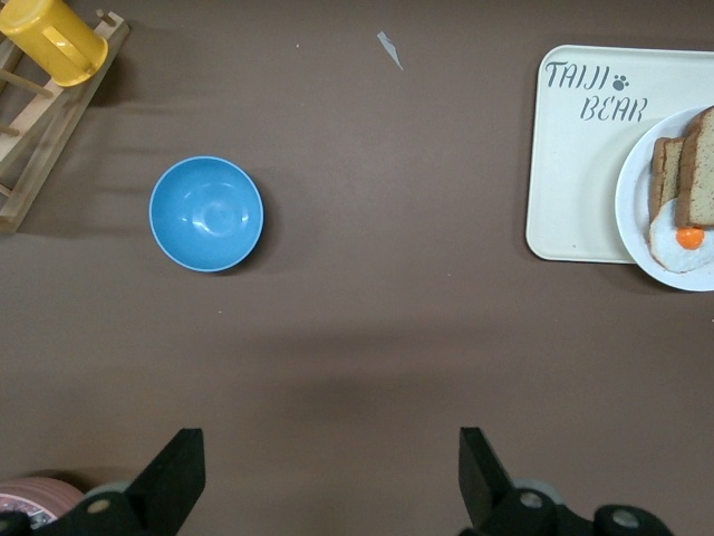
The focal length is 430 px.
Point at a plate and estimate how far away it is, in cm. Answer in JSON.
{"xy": [636, 175], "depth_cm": 53.2}
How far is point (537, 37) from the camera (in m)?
0.535
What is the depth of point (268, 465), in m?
0.580
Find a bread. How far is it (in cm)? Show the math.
Pixel: (695, 201)
Endpoints: (694, 118), (694, 226)
Span in the image = 226 − 118 = 108 px
True span ≈ 12.7 cm
Depth = focal length × true span / span in the image = 430 × 12.7 / 108 = 50.6 cm
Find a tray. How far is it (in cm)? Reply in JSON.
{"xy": [600, 95], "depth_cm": 54.1}
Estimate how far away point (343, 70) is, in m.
0.541
